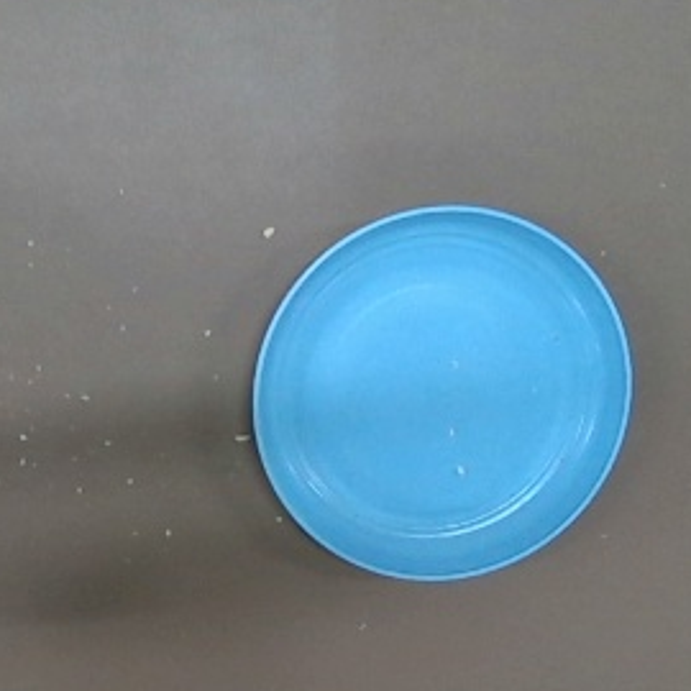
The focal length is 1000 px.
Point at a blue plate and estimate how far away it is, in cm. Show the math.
Location: (444, 364)
Endpoints: (254, 394), (630, 394)
Apparent size = 630 - 254 = 376 px
True size ~ 20.0 cm
Depth = focal length * true size / apparent size = 1000 * 20.0 / 376 = 53.2 cm
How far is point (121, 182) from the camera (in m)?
0.51
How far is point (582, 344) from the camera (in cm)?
52.4
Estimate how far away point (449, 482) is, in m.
0.55
